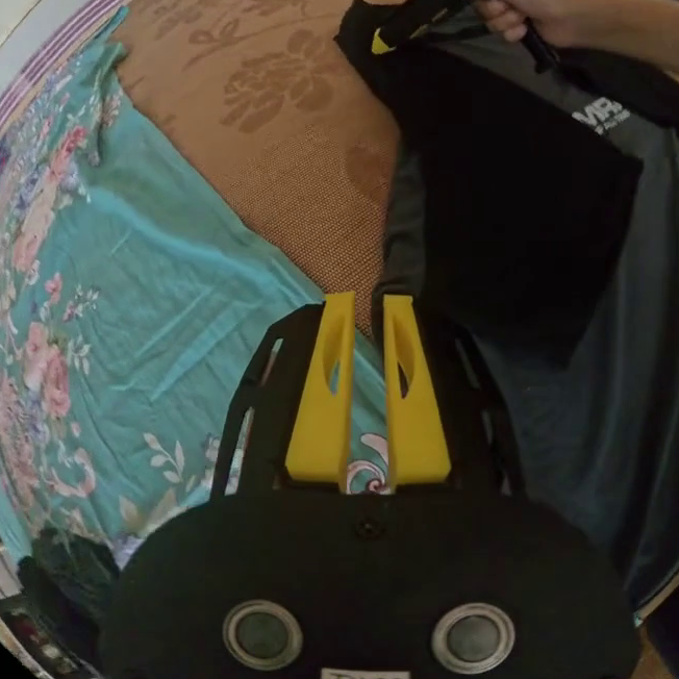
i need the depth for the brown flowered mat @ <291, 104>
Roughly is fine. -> 241 mm
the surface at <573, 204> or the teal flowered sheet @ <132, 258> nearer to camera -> The surface at <573, 204>
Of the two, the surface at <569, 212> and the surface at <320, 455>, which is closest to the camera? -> The surface at <320, 455>
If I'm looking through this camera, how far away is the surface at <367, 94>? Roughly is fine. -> 227 mm
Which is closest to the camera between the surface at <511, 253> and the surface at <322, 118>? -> The surface at <511, 253>
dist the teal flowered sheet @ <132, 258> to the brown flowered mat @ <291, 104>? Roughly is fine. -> 227 mm
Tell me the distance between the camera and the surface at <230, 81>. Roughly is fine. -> 261 mm
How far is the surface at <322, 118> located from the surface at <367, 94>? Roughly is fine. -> 55 mm
